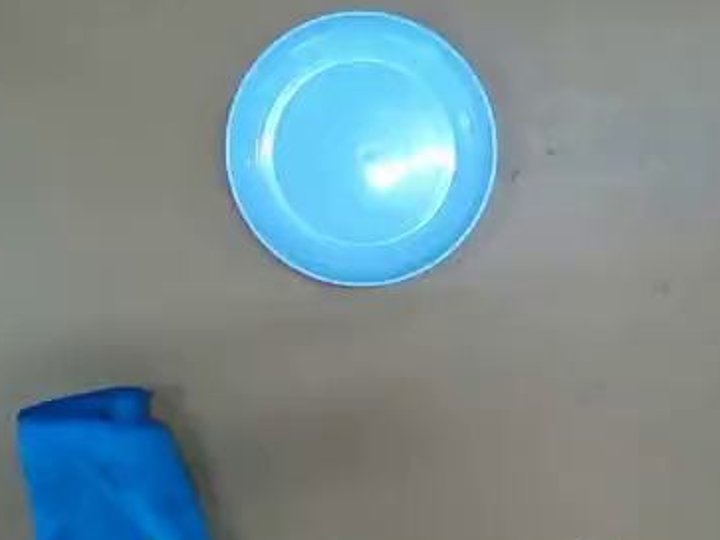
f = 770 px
> distance the blue cloth @ (106,491) and the plastic plate @ (361,147)
32.3 cm.
> What distance separates the surface at (693,413) from the camera?
58.5 cm.
> how far away is the surface at (98,96) from the camera in this shot
60.6 cm.
> Under 30 cm from the camera, the plastic plate @ (361,147)?
No.
